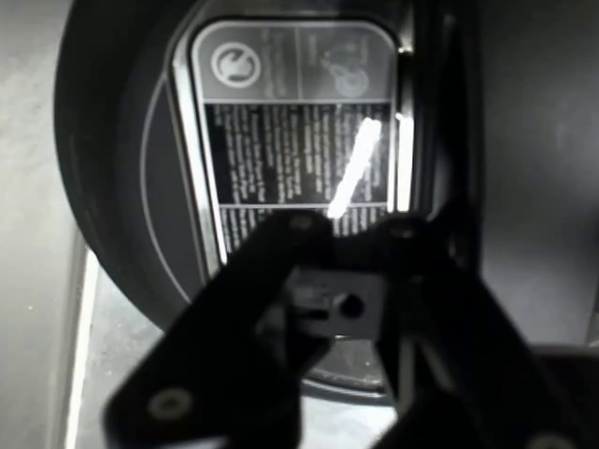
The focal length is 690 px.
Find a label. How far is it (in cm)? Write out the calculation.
Location: (292, 78)
Endpoints: (203, 142), (394, 116)
Size in pixels = sqrt((394 - 203)^2 + (142 - 116)^2) = 193 px
True size: about 4.6 cm
Depth = focal length * true size / size in pixels = 690 * 4.6 / 193 = 16.4 cm
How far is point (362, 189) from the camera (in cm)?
16.7
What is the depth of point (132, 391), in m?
0.09
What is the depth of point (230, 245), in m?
0.17
